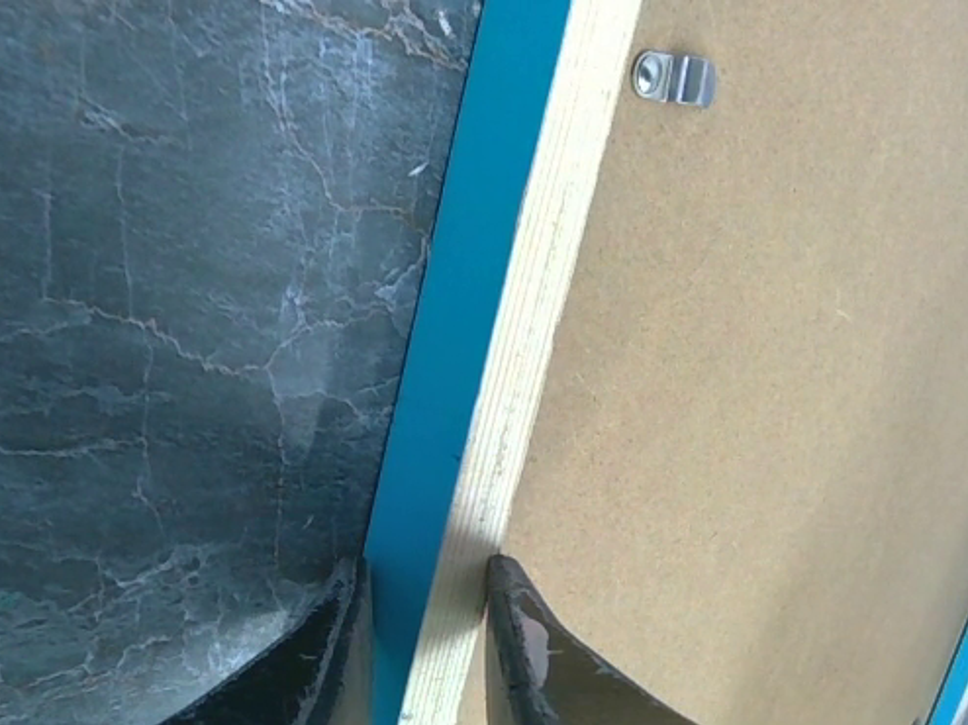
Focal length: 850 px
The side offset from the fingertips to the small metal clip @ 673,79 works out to 44 millimeters right.
